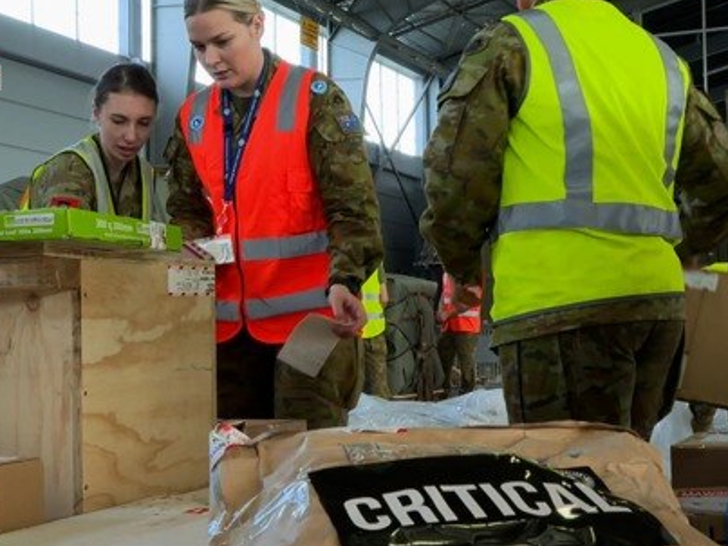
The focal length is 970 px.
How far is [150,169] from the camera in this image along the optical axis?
2.65 metres

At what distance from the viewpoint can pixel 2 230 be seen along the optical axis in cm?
151

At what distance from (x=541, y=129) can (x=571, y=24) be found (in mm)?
226

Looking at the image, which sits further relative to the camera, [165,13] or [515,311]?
[165,13]

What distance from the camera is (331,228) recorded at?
2.19 meters

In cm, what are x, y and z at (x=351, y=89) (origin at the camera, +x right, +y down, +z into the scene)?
(-15, -217, 1154)

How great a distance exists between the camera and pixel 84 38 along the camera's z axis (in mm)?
8094

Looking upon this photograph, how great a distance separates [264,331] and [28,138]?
19.6 ft

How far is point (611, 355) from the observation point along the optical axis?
181 cm

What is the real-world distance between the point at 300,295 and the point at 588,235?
0.69 metres

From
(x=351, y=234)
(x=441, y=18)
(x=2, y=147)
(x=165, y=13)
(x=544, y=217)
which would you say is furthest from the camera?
(x=441, y=18)

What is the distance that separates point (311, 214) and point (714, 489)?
1093mm

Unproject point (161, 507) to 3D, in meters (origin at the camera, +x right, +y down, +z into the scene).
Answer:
(-0.33, 0.38, 1.57)

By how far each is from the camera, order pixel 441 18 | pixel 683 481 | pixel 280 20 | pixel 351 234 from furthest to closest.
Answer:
pixel 441 18 → pixel 280 20 → pixel 683 481 → pixel 351 234

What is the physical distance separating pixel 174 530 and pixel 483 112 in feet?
3.10

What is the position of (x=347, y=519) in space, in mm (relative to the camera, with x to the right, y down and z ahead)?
(-15, 228, 898)

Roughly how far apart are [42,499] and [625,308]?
106cm

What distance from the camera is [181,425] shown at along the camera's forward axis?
5.93 ft

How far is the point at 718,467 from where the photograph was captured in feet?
8.47

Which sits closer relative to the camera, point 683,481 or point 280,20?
point 683,481

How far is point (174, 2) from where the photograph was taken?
338 inches

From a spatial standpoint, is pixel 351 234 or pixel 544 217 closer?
pixel 544 217

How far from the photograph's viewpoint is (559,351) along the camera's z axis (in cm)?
180
